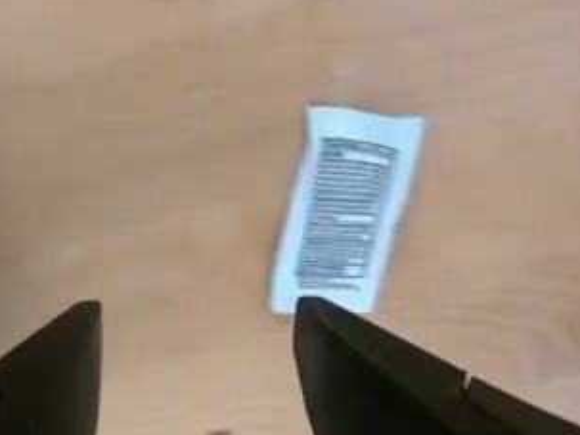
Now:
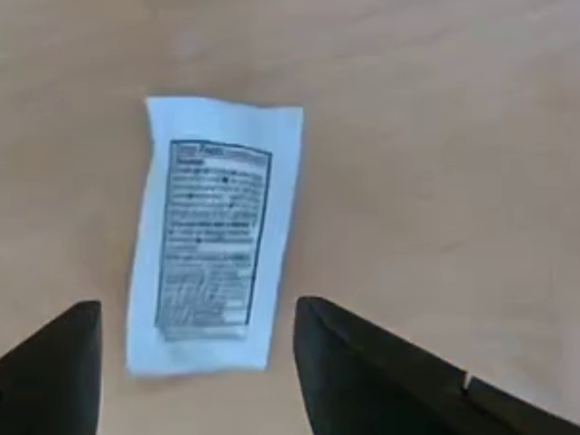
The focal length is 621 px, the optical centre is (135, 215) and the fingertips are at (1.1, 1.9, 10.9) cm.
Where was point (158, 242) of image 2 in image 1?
[305, 212]
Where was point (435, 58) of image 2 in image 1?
[523, 85]
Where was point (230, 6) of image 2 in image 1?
[379, 42]
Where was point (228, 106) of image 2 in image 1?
[368, 115]
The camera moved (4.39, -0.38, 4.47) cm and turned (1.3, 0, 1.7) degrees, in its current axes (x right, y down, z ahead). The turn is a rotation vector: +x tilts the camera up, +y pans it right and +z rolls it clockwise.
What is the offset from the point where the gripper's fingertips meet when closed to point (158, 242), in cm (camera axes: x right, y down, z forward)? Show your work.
Same point in image 1: (305, 212)
Lens distortion: small
Corrected for the turn = (305, 212) rotated by (-1.3, 0, -1.7) degrees = (305, 221)
Parallax in x = 305 - 158 = 147 px
Pixels from centre = 305 - 135 = 170 px
Depth = (focal length × move right - pixels from centre × move ahead) / parallax = (621 × 4.39 - 170 × 4.47) / 147 = (2726.19 - 759.9) / 147 = 1966.29 / 147 = 13.4 cm
Right of the camera = (x - centre x) × depth / focal length = (158 - 135) × 13.4 / 621 = 0.5 cm
Down from the camera = (y - centre y) × depth / focal length = (242 - 215) × 13.4 / 621 = 0.6 cm
Offset = (right, down, depth) - fingertips = (0.5, 0.6, 13.4) - (1.1, 1.9, 10.9) = (-0.6, -1.3, 2.5) cm
Between the fingers? no
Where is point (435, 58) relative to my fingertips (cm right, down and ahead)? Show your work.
Same point in image 1: (523, 85)
Lens distortion: small
Corrected for the turn = (523, 85) rotated by (-1.3, 0, -1.7) degrees = (517, 88)
Parallax in x = 517 - 435 = 82 px
Pixels from centre = 517 - 135 = 382 px
Depth = (focal length × move right - pixels from centre × move ahead) / parallax = (621 × 4.39 - 382 × 4.47) / 82 = (2726.19 - 1707.54) / 82 = 1018.65 / 82 = 12.4 cm
Right of the camera = (x - centre x) × depth / focal length = (435 - 135) × 12.4 / 621 = 6.0 cm
Down from the camera = (y - centre y) × depth / focal length = (58 - 215) × 12.4 / 621 = -3.1 cm
Offset = (right, down, depth) - fingertips = (6.0, -3.1, 12.4) - (1.1, 1.9, 10.9) = (4.9, -5.0, 1.5) cm
Between the fingers? no
